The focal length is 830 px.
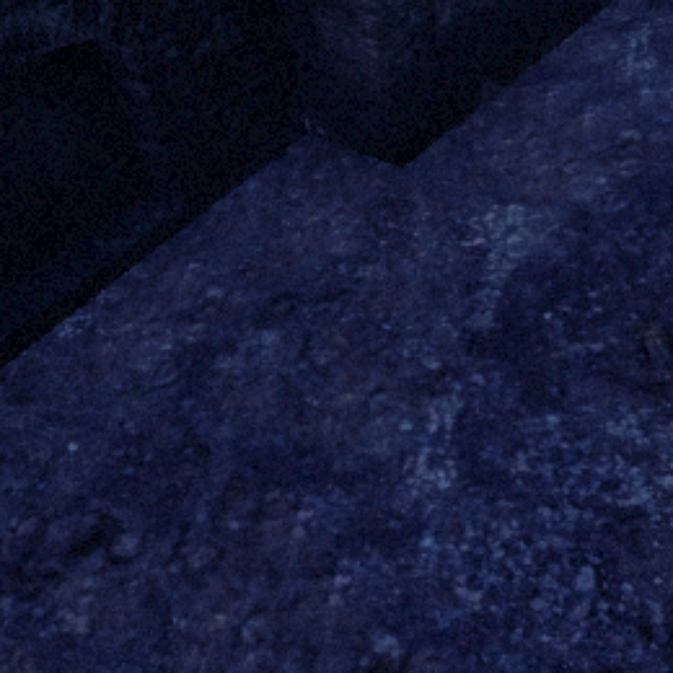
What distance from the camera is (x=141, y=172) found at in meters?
5.15

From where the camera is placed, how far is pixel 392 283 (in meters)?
4.52

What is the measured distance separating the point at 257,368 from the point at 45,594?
4.86 ft

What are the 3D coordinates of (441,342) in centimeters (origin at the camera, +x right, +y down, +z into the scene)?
(48, 2, 417)

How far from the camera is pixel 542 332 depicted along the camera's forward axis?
4.12 meters

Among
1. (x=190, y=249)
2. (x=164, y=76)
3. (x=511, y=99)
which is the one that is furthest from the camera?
(x=511, y=99)

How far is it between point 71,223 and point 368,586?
2.90 meters

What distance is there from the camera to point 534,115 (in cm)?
536

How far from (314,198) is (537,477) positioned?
7.64 ft

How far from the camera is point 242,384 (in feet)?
13.7

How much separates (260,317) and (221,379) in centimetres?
46

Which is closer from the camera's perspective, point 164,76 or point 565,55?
point 164,76

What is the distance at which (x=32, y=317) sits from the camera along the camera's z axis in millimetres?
4562

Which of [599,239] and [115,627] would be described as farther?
[599,239]

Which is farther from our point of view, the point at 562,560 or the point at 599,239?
the point at 599,239

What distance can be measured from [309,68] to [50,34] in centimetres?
181

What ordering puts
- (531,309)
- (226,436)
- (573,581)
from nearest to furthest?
(573,581), (226,436), (531,309)

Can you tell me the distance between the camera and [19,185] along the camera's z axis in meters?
4.55

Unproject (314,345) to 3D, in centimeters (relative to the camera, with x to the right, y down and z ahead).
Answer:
(-14, 4, 429)

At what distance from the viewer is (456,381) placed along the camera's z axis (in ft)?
13.1

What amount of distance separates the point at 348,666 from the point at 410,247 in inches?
92.1

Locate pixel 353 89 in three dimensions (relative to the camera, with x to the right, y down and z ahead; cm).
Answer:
(7, -151, 505)

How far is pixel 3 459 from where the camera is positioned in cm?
406
